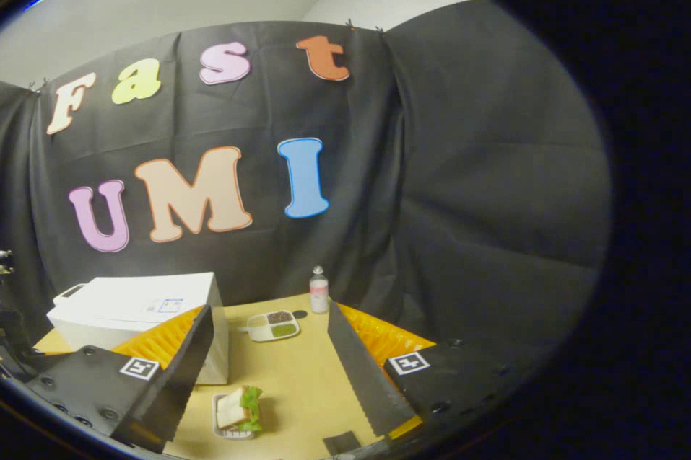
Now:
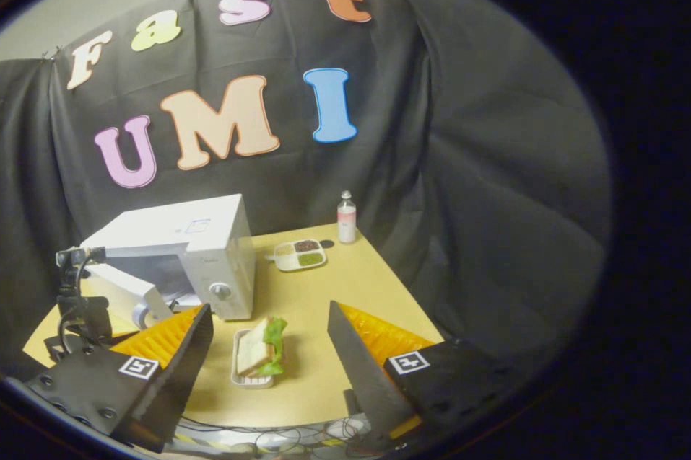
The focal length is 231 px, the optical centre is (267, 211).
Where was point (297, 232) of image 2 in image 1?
[270, 303]
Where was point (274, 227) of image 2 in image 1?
[248, 298]
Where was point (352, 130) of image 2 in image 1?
[324, 204]
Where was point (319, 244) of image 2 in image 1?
[292, 315]
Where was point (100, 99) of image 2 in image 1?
[77, 153]
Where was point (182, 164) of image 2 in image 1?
[154, 236]
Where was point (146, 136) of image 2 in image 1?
[120, 202]
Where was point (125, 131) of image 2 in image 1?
[100, 193]
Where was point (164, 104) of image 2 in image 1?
[139, 172]
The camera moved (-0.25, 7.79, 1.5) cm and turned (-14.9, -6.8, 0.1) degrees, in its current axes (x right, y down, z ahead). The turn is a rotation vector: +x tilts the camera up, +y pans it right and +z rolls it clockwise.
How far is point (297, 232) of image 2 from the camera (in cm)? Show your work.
Match in image 1: (270, 303)
Lens distortion: too large to triangulate
Depth: about 81.3 cm
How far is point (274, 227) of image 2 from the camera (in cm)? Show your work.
Match in image 1: (248, 298)
Lens distortion: too large to triangulate
Depth: about 82.7 cm
